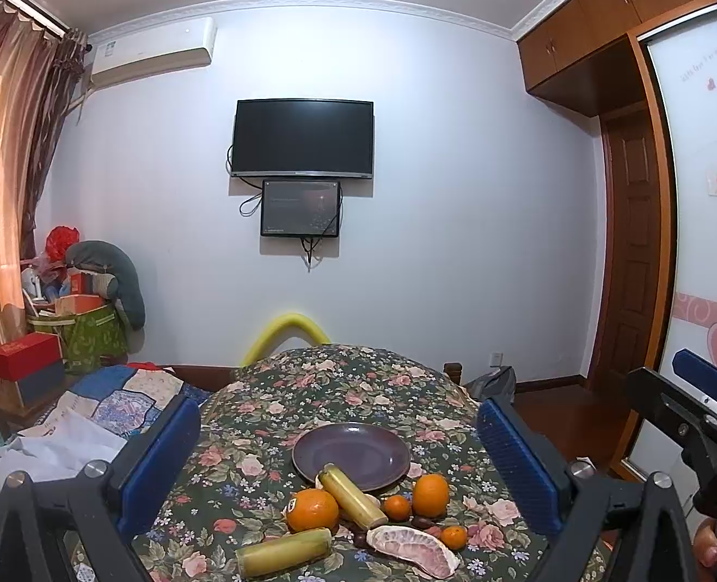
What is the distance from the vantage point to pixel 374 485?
435mm

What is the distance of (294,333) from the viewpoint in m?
1.76

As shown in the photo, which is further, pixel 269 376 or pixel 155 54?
pixel 155 54

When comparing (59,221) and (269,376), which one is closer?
(269,376)

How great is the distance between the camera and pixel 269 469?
1.499 ft

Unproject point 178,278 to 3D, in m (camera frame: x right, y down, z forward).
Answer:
(-0.988, -0.074, 1.653)

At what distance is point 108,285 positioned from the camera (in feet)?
4.57

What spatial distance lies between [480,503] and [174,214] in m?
1.84

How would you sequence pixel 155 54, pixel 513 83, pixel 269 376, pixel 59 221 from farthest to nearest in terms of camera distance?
pixel 513 83 > pixel 59 221 > pixel 155 54 > pixel 269 376

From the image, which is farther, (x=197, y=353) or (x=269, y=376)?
(x=197, y=353)

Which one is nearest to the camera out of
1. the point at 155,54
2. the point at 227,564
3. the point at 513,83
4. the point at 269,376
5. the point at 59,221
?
the point at 227,564

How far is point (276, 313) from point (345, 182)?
2.597ft

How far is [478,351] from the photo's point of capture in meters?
1.97

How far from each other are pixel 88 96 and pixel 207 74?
2.958ft

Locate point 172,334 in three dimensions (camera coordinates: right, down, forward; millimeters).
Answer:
(-1056, 241, 1690)

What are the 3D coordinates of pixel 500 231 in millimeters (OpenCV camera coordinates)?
(856, -358, 1868)

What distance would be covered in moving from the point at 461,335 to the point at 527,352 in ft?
1.83

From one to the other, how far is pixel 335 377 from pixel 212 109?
160.9cm

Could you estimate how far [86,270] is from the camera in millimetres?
1369

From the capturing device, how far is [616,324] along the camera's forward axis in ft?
5.90

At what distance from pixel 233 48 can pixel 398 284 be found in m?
1.72

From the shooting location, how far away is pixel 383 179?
1.73m

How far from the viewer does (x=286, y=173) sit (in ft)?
5.20
